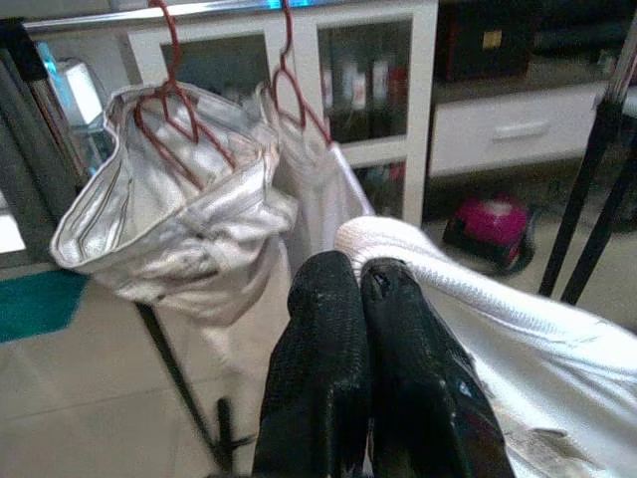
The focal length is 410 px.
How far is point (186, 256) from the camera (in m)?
0.411
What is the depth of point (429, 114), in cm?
113.9
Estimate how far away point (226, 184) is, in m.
0.366
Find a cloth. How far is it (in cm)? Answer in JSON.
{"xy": [162, 241], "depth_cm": 39.7}
